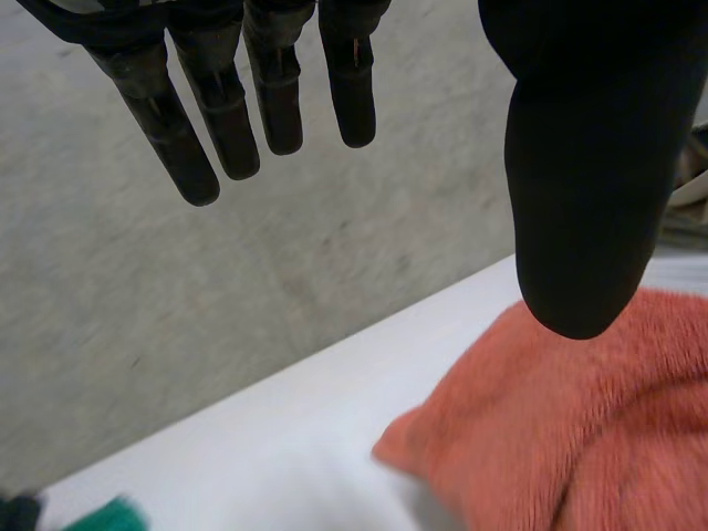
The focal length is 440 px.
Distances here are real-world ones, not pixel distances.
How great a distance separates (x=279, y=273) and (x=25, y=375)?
337mm

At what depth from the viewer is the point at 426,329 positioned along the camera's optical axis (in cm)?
60.3

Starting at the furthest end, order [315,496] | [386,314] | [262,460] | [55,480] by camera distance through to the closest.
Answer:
[386,314] → [55,480] → [262,460] → [315,496]

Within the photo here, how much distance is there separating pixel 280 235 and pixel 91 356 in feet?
0.965

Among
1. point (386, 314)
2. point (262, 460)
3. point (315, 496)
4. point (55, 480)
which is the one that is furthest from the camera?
point (386, 314)

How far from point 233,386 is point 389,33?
0.601m

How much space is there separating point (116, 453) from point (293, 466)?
1.046 ft

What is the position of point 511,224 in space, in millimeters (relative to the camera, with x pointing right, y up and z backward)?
(295, 85, -817)

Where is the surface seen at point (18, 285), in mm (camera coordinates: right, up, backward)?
(-406, -20, -518)

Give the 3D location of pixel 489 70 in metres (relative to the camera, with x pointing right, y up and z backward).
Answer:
(0.242, 0.358, -0.776)

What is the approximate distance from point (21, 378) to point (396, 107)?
64.5cm

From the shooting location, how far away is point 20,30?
50.7 cm

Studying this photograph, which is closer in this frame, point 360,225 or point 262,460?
point 262,460

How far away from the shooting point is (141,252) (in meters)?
0.570

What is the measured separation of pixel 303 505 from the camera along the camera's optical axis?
336 mm

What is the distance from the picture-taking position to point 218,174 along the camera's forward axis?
1.980ft

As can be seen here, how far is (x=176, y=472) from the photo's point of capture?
1.500ft

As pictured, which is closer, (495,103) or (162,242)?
(162,242)

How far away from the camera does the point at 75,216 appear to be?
0.538 metres

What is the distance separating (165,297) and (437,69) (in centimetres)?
56.7

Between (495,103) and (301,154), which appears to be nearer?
(301,154)

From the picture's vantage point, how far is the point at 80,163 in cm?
53.8

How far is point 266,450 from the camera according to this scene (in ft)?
1.431
